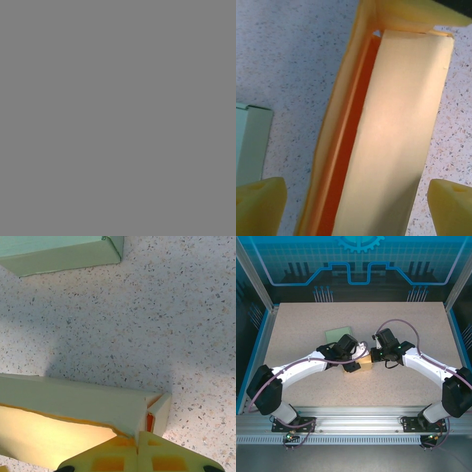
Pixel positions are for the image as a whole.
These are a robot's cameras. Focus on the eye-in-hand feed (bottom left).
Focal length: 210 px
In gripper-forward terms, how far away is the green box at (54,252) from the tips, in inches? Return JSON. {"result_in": 7.1}
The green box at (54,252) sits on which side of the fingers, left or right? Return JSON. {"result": "left"}
